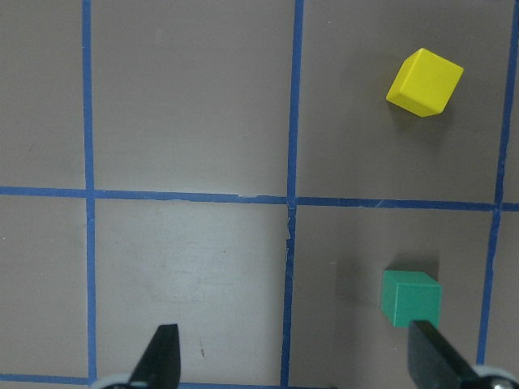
I need the actual distance from the yellow block at pixel column 423, row 82 to the green block at pixel column 411, row 297, not the on-screen one. Reply in plain English.
Measured in 3D, the distance from the yellow block at pixel column 423, row 82 to the green block at pixel column 411, row 297 is 22.5 cm.
Compared to 3 cm, is the green block at pixel column 411, row 297 wider? Reply YES or NO.
YES
Estimate the distance from the camera to the green block at pixel column 411, row 297. Reply in plain English.
The camera sees the green block at pixel column 411, row 297 at a depth of 40.3 cm.
Depth reading at the yellow block at pixel column 423, row 82? Reply in plain English.
Relative to the camera, the yellow block at pixel column 423, row 82 sits at a depth of 38.0 cm.
